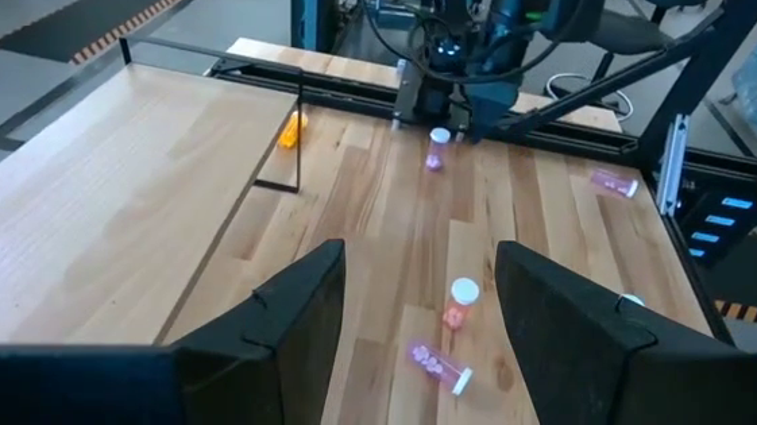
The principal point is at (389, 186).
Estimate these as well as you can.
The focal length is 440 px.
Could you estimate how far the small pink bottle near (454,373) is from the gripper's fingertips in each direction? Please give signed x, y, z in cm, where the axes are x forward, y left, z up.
(32.1, -5.5, -16.6)
